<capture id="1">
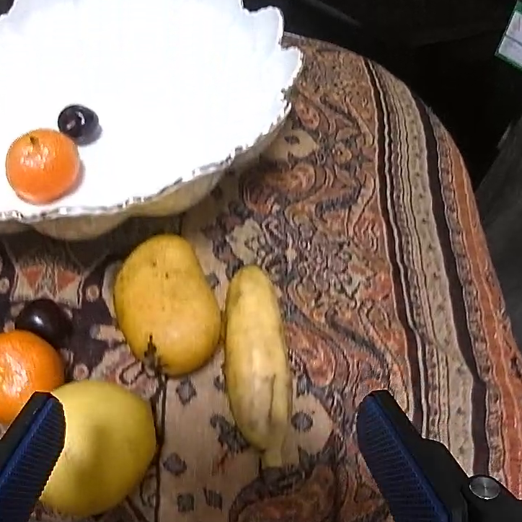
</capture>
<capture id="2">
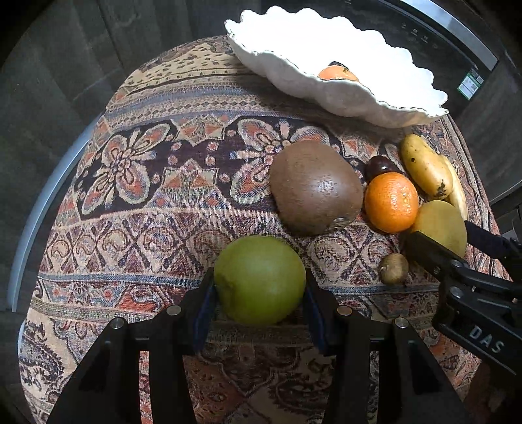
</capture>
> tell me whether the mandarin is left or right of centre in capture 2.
right
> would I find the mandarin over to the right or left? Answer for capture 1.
left
